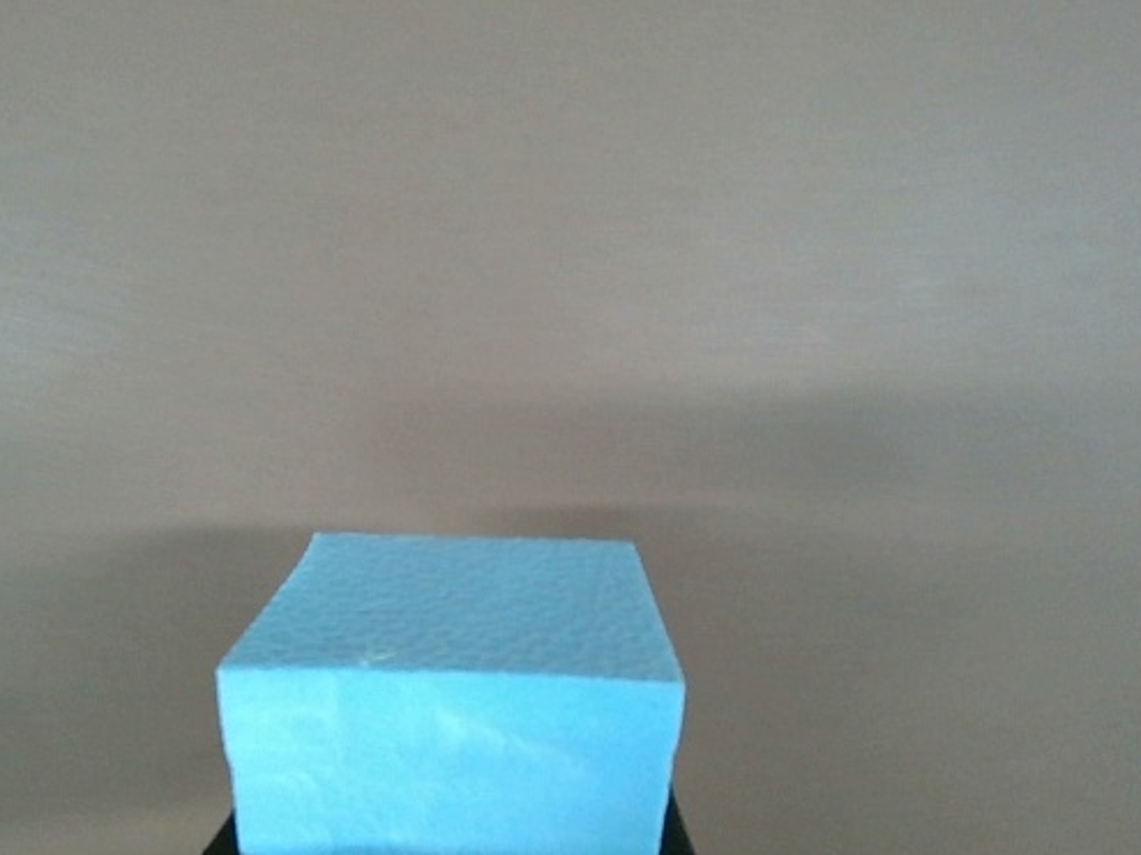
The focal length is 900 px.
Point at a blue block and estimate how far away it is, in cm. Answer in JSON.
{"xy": [452, 708], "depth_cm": 11.3}
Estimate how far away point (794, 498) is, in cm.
27.4
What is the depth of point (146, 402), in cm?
24.0
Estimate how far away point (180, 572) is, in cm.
24.8
